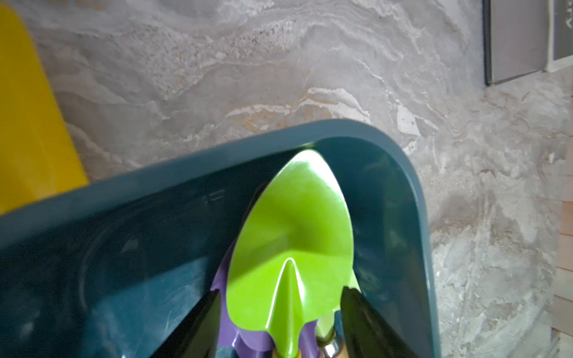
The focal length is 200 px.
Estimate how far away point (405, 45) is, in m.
0.166
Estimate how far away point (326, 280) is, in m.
0.116
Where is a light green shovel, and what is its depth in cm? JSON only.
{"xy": [291, 261], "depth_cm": 10.9}
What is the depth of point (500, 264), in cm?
28.7
